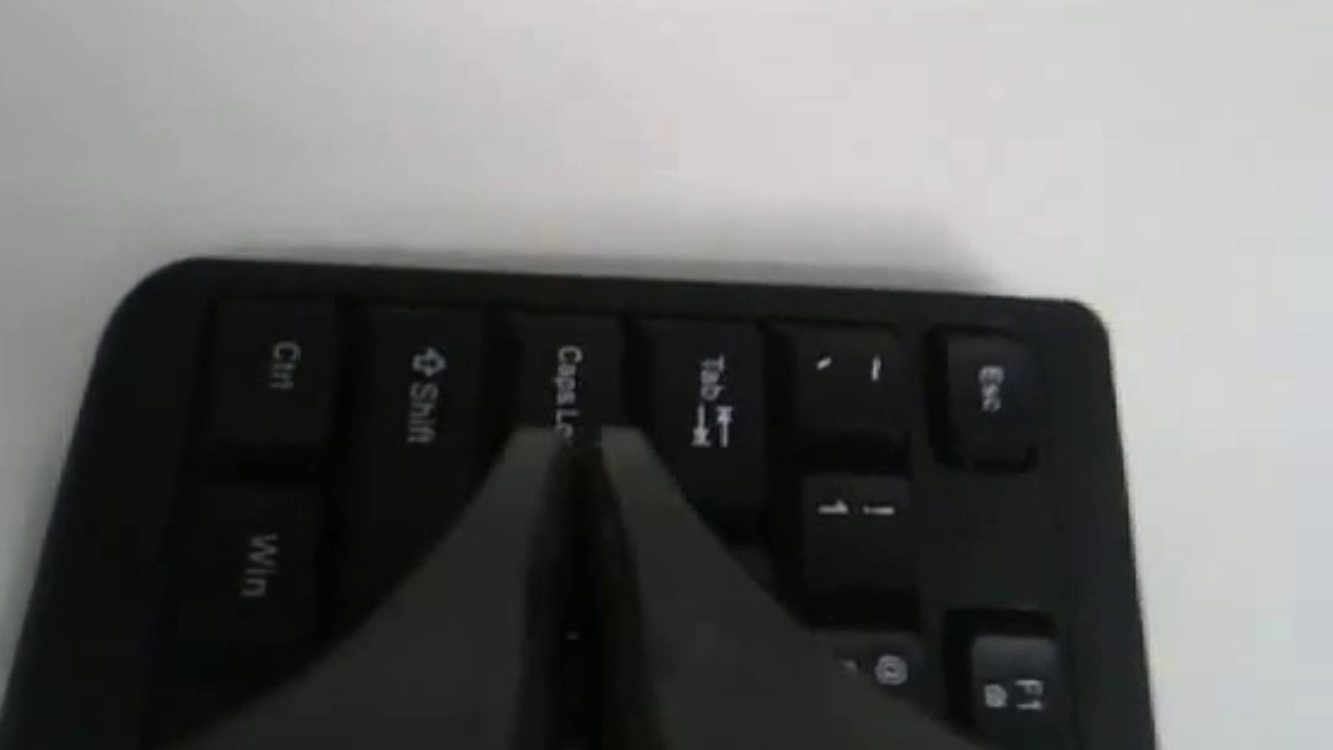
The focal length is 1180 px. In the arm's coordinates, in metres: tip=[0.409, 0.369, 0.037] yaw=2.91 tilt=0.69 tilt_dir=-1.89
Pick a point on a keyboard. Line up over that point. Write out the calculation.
Keyboard: at (903, 460)
Going straight down, the gripper lands at: (540, 597)
Gap right in the picture ≈ 0.046 m
Gap up in the picture ≈ 0.017 m
Picture right, in the arm's axes = (cos(yaw), sin(yaw)) = (cos(2.91), sin(2.91)) = (-0.973, 0.230)
Picture up, in the arm's axes = (-sin(yaw), cos(yaw)) = (-0.230, -0.973)
Move = gap right × picture right + gap up × picture up = 0.046 × (-0.973, 0.230) + 0.017 × (-0.230, -0.973) = (-0.049, -0.006) m
Target = tip + move = (0.409, 0.369) + (-0.049, -0.006) = (0.360, 0.363) m
Length of the move = √((-0.049)² + (-0.006)²) = 0.049 m
Lined up before moving (within 0.02 m)? 0.049 ≥ 0.02, so no
